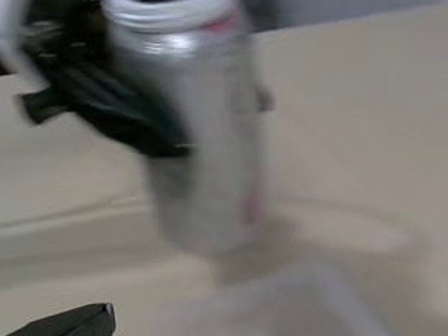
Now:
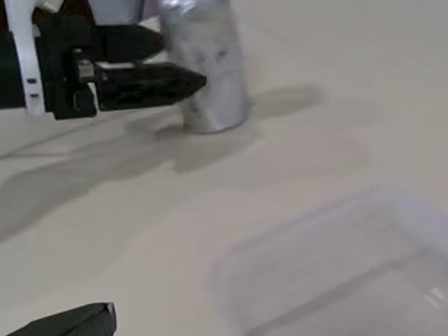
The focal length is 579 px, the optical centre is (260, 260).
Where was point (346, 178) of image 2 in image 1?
[297, 245]
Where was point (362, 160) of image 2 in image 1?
[315, 230]
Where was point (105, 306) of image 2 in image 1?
on the gripper
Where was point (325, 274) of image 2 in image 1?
out of view
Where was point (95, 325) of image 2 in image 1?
on the gripper
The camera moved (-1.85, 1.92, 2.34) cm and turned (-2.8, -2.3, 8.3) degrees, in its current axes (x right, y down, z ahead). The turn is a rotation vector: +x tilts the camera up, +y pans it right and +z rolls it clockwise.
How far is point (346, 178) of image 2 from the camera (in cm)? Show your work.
In image 1: (297, 245)
Lens distortion: small
With the camera's turn undone = (297, 245) rotated by (2.8, 2.3, -8.3) degrees = (316, 210)
Disparity in y = 210 - 178 = 32 px
Pixels from centre = 210 - 260 = -50 px
Depth = (focal length · move down - pixels from centre · move ahead) / disparity = (579 · 1.92 - (-50) · 2.34) / 32 = (1111.68 - (-117)) / 32 = 1228.68 / 32 = 38.4 cm
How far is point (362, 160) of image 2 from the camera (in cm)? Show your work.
In image 1: (315, 230)
Lens distortion: small
With the camera's turn undone = (315, 230) rotated by (2.8, 2.3, -8.3) degrees = (332, 192)
Disparity in y = 192 - 160 = 32 px
Pixels from centre = 192 - 260 = -68 px
Depth = (focal length · move down - pixels from centre · move ahead) / disparity = (579 · 1.92 - (-68) · 2.34) / 32 = (1111.68 - (-159.12)) / 32 = 1270.8 / 32 = 39.7 cm
